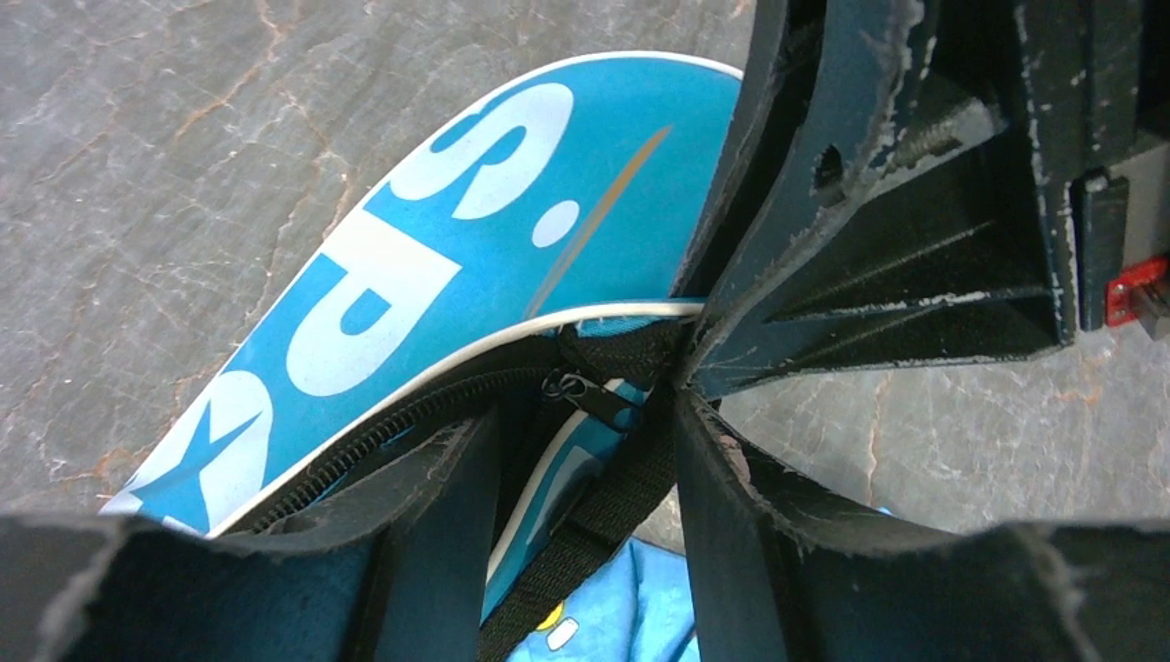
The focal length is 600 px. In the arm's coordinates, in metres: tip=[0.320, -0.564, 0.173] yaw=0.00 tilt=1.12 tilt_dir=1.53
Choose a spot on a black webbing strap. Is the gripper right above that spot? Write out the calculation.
Black webbing strap: pixel (622, 497)
Spot straight below the gripper: (586, 407)
Error right in the picture ≈ 0.010 m
Error up in the picture ≈ -0.022 m
Picture right, in the arm's axes = (cos(yaw), sin(yaw)) = (cos(0.00), sin(0.00)) = (1.000, 0.000)
Picture up, in the arm's axes = (-sin(yaw), cos(yaw)) = (0.000, 1.000)
Move = error right · picture right + error up · picture up = 0.010 · (1.000, 0.000) + (-0.022) · (0.000, 1.000) = (0.010, -0.022) m
New position = tip + move = (0.320, -0.564) + (0.010, -0.022) = (0.330, -0.586) m
Length of the move = √(0.010² + (-0.022)²) = 0.024 m
Lined up (within 0.02 m)? 0.024 ≥ 0.02, so no
